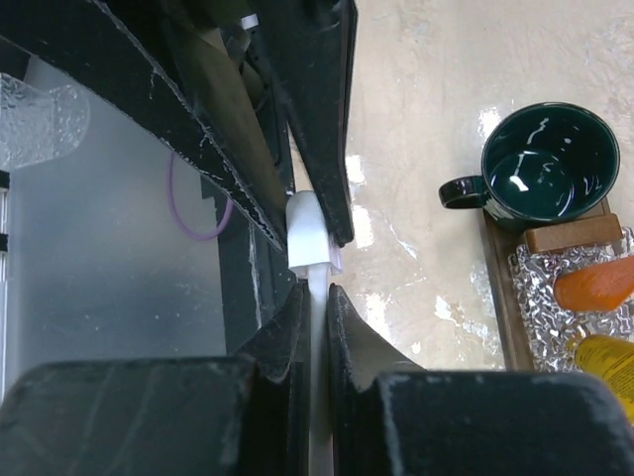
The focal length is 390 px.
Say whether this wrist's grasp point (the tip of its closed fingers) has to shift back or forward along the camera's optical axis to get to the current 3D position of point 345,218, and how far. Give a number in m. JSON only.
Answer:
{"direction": "back", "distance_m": 0.028}

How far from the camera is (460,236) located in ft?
1.305

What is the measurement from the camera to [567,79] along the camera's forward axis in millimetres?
384

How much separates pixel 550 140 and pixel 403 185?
147mm

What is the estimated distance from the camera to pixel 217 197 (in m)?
0.498

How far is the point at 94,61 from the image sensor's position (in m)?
0.073

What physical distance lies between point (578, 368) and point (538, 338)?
3.0 centimetres

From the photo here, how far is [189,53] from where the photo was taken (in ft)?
0.281

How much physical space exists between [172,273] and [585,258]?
1.472 ft

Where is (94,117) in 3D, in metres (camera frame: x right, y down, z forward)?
(-0.356, -0.196, 0.597)

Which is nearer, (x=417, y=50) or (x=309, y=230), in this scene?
(x=309, y=230)

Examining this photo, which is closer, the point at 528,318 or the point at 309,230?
the point at 309,230

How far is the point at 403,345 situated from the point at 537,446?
1.273 ft

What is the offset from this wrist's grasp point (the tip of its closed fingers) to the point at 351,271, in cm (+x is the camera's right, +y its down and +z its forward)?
(3.0, 1.2, 28.2)

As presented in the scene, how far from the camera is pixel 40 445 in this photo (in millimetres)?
30

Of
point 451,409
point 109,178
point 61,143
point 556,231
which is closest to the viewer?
point 451,409

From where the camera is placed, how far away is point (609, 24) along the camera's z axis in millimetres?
378

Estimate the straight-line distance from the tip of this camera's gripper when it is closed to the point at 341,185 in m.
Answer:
0.052

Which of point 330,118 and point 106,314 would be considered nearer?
point 330,118

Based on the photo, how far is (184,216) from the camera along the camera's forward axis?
0.512 meters

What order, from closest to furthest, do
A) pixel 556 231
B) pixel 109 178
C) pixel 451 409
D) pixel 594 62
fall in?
1. pixel 451 409
2. pixel 556 231
3. pixel 594 62
4. pixel 109 178

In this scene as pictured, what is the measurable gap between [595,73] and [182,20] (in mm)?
430

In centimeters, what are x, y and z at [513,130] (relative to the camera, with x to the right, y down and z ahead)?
(15.0, -9.0, 30.7)

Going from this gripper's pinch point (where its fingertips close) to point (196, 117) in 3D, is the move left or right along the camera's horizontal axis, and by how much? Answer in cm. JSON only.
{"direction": "left", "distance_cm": 2.8}

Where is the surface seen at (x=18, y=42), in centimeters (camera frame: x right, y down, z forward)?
(-5.3, -3.5, 6.7)

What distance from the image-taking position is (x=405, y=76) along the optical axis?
0.442 m

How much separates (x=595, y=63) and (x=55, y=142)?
0.734 meters
